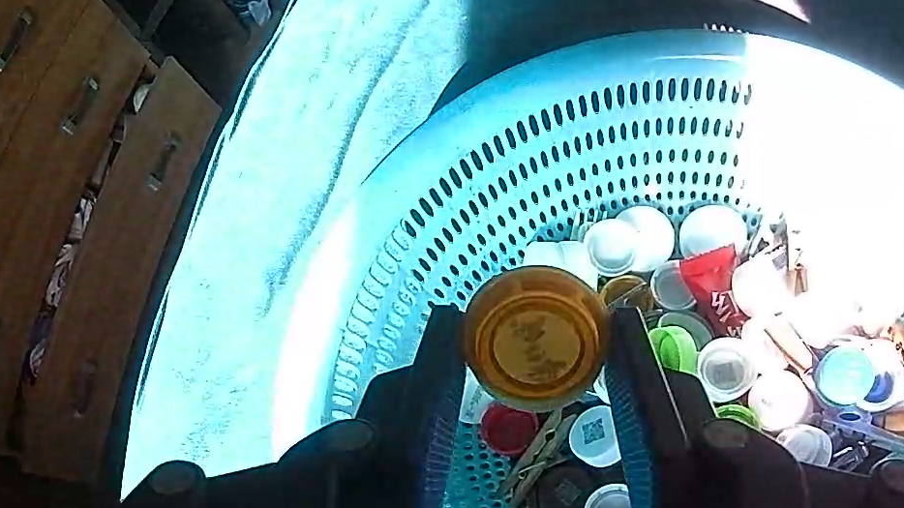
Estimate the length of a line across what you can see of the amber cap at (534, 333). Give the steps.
Physical span ≈ 2.8 cm
Edge pixels: (516, 407), (551, 267)
Apparent span = √((551 - 516)² + (407 - 267)²) = 144 px
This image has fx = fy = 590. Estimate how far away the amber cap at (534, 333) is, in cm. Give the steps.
Distance from the camera = focal length · physical span / apparent span = 590 · 2.8 / 144 = 11.5 cm
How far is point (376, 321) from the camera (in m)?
0.262
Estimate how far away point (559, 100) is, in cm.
29.2
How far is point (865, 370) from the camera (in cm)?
25.2
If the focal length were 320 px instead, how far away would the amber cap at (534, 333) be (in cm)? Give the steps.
Distance from the camera = focal length · physical span / apparent span = 320 · 2.8 / 144 = 6.2 cm
